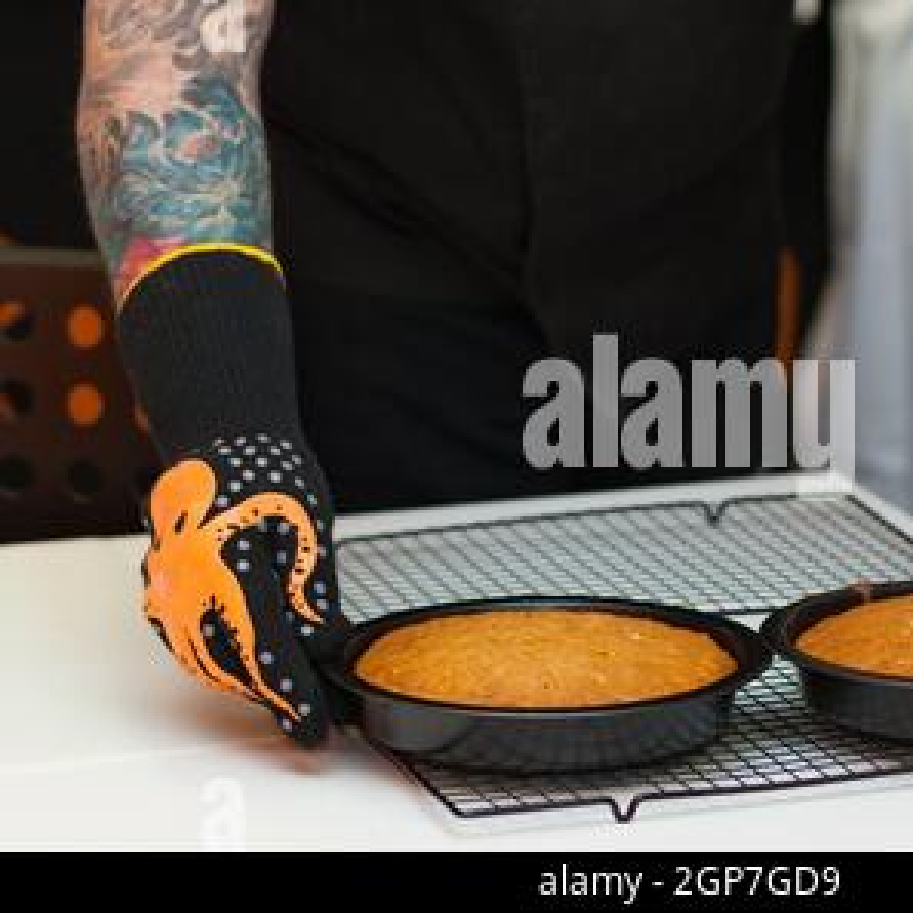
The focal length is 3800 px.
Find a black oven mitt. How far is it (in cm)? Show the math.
Location: (235, 487)
Edge pixels: (198, 253), (296, 739)
Span in the image = sqrt((296 - 198)^2 + (739 - 253)^2) = 496 px
Actual span: about 27.5 cm
Distance = focal length * actual span / span in the image = 3800 * 27.5 / 496 = 210.7 cm
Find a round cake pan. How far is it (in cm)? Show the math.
Location: (545, 727)
Edge pixels: (342, 711), (766, 665)
Span in the image = sqrt((766 - 342)^2 + (711 - 665)^2) = 426 px
Actual span: about 22.5 cm
Distance = focal length * actual span / span in the image = 3800 * 22.5 / 426 = 200.7 cm
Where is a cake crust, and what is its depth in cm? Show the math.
Location: (542, 659)
Edge pixels: (358, 659), (733, 659)
Span in the image = 733 - 358 = 375 px
Actual span: about 20.6 cm
Distance = focal length * actual span / span in the image = 3800 * 20.6 / 375 = 208.7 cm
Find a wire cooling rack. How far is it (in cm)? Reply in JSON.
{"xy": [708, 582], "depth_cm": 241.8}
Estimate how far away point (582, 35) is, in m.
2.609
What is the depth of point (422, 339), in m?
2.742
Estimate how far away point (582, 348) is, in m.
2.727
